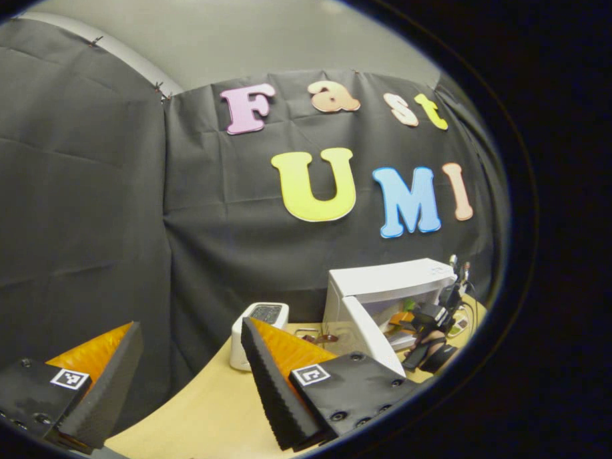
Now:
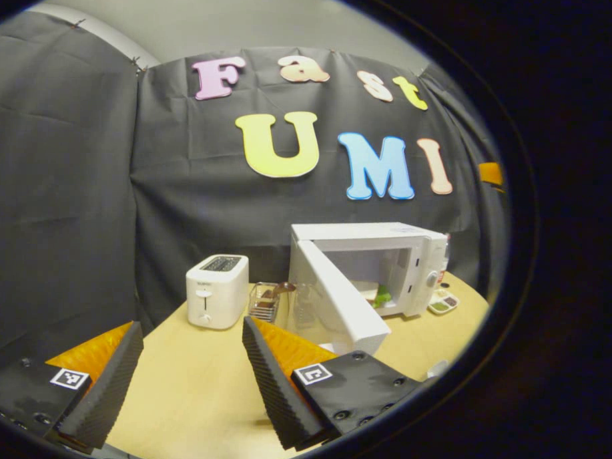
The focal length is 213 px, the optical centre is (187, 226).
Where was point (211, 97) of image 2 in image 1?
[244, 131]
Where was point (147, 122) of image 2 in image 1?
[178, 159]
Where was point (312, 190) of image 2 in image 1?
[347, 231]
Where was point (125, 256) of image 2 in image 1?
[161, 300]
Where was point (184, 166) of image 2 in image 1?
[221, 209]
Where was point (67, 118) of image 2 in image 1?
[95, 157]
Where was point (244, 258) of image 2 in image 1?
[284, 306]
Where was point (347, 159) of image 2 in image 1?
[381, 197]
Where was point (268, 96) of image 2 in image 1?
[302, 130]
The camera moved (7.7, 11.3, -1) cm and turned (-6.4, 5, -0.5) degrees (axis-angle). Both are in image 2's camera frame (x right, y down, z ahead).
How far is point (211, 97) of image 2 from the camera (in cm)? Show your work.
Match in image 1: (244, 131)
Lens distortion: too large to triangulate
Estimated depth ≈ 87.0 cm
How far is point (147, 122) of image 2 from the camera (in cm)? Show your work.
Match in image 1: (178, 159)
Lens distortion: too large to triangulate
Estimated depth ≈ 95.0 cm
